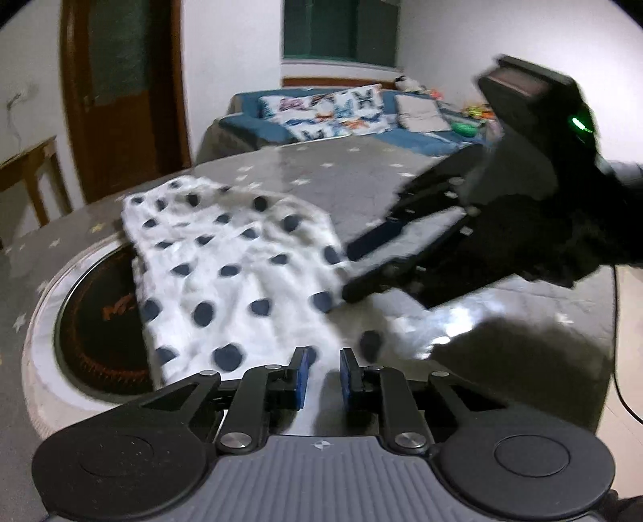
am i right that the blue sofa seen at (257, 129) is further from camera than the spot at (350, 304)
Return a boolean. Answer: True
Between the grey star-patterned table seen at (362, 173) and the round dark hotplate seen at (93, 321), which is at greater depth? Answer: The grey star-patterned table.
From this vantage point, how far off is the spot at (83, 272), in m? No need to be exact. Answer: Approx. 0.27 metres.
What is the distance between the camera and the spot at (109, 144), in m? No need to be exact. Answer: Approx. 1.61 metres.
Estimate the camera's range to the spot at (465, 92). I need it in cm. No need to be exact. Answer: Approx. 256 centimetres.
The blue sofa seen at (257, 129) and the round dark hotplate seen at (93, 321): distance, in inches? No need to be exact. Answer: Approx. 56 inches.
